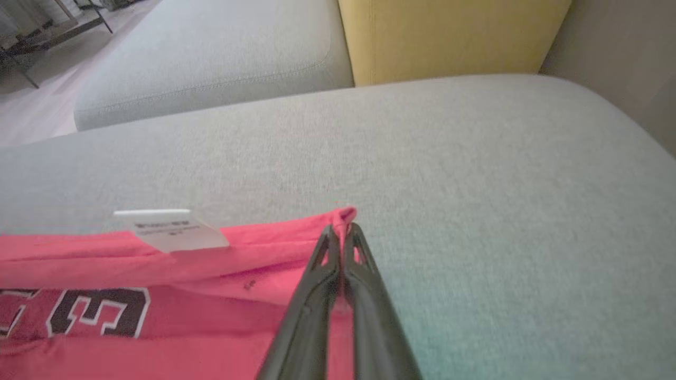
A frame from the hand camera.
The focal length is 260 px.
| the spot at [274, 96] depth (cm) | 46 |
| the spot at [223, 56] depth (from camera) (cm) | 47 |
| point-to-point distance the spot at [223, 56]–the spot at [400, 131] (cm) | 40 |
